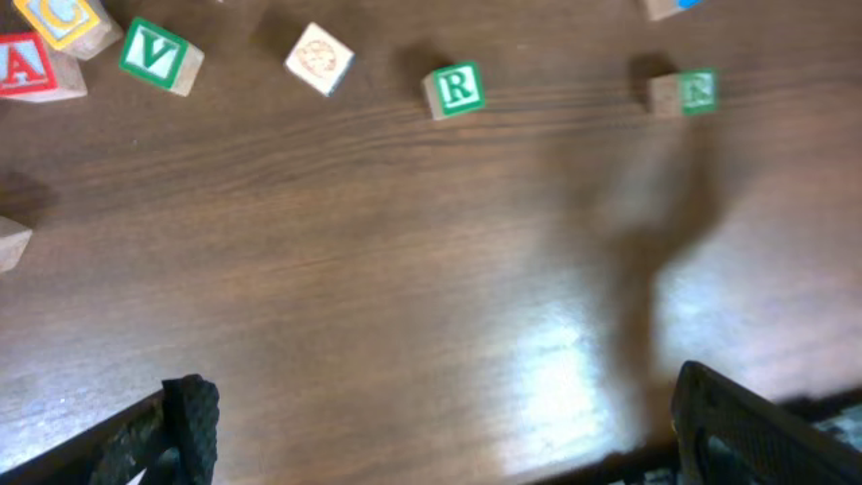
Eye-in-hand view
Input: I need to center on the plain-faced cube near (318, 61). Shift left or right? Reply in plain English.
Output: Left.
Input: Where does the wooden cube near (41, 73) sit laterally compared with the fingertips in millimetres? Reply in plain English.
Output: About 215 mm left, I think.
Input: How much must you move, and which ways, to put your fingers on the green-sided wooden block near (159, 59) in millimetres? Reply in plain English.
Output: Move 156 mm left, 57 mm up and 198 mm forward.
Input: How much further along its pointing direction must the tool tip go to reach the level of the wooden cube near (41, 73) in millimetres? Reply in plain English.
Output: 184 mm from the fingertips.
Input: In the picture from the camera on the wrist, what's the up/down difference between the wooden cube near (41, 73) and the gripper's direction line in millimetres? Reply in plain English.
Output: A correction of 51 mm up.
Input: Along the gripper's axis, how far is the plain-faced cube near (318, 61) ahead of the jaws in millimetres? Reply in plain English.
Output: Looks like 215 mm.
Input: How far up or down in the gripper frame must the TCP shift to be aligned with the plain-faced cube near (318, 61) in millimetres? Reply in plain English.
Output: About 55 mm up.
